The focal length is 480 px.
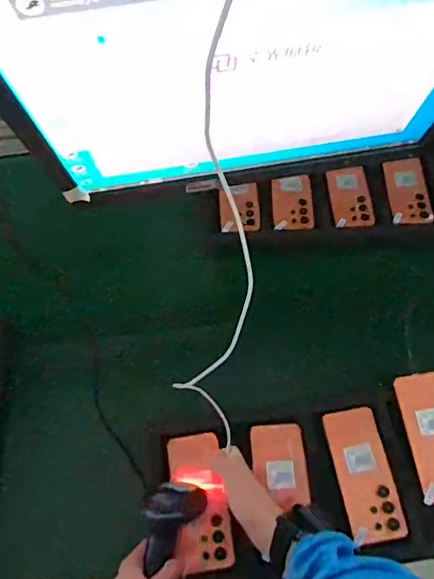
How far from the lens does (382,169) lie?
0.982 meters

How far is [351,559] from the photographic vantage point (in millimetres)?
512

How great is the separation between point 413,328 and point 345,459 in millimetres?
234

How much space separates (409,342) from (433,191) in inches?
13.41

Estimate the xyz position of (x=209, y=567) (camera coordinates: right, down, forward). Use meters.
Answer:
(-0.011, 0.364, 0.704)

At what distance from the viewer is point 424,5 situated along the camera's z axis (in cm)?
30.4

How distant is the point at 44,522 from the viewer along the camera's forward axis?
79.2 centimetres

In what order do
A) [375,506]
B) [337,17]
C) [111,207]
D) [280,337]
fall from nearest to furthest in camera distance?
[337,17] → [375,506] → [280,337] → [111,207]

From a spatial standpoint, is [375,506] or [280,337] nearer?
[375,506]

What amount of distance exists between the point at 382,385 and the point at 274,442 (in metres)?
0.188

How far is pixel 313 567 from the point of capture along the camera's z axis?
0.516 m

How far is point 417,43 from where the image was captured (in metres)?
0.343

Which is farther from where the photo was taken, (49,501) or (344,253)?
(344,253)

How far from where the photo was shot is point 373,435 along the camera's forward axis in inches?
30.11

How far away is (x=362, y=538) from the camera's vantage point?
723 millimetres

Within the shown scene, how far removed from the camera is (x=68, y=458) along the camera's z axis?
82.9cm

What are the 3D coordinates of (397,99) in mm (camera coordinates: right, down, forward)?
(159, -168, 408)

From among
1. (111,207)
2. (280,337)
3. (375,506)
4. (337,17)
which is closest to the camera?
(337,17)

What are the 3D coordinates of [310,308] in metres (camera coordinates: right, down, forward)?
(0.164, 0.028, 0.862)

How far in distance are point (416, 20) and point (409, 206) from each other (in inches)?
27.22

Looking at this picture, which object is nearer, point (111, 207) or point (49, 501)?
point (49, 501)

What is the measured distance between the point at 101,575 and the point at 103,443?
0.583 ft

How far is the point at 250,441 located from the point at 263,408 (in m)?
0.053
